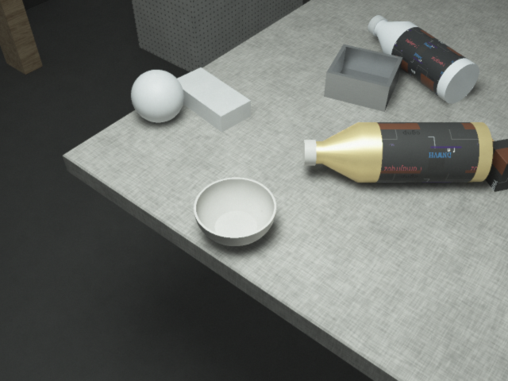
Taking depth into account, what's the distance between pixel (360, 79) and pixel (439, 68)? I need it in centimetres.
10.8 centimeters
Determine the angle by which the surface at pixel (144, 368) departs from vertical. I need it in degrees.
90°
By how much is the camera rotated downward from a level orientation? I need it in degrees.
45°
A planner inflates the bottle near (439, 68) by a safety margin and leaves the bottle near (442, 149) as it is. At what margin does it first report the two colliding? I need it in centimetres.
9.4 centimeters
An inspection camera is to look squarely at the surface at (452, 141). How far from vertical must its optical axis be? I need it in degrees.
29°
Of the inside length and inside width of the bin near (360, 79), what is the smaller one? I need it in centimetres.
6.8 centimeters
